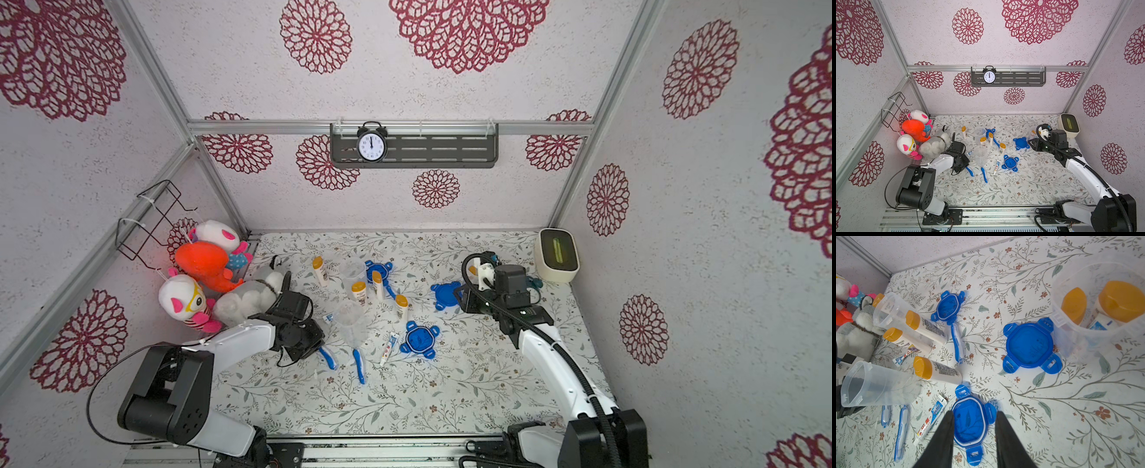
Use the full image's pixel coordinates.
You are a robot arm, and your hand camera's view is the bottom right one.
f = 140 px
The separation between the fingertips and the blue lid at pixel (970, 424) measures 0.216 metres.
